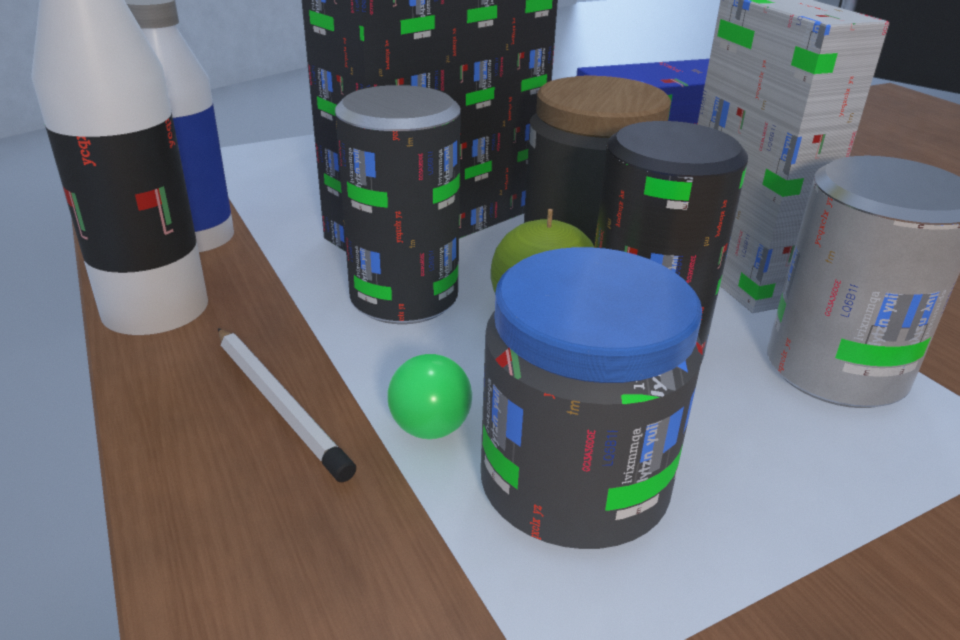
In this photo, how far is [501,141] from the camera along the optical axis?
20.82 inches

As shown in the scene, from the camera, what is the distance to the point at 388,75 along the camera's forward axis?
0.442 metres

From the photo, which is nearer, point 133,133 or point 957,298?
point 133,133

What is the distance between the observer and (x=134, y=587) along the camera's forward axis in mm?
291

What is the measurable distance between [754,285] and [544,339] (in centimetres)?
24.5

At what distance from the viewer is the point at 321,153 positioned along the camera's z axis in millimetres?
497

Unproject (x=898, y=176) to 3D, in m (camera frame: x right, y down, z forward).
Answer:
(0.199, -0.068, 0.366)

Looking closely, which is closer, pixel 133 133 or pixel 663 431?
pixel 663 431

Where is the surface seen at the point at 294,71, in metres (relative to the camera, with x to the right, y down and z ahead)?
(-0.919, -1.232, 3.811)

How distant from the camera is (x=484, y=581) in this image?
297 mm

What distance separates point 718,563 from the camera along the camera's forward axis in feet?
1.008

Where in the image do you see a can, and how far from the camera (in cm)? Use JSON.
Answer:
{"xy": [867, 280], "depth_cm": 35.3}

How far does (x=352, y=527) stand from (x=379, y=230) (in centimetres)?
16.3

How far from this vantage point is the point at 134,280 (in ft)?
1.358

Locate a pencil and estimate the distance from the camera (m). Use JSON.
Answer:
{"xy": [289, 409], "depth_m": 0.365}

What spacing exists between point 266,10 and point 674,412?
378.5cm

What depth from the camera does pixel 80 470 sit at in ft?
4.795

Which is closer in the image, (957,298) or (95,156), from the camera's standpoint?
(95,156)

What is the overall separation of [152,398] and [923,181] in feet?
1.272
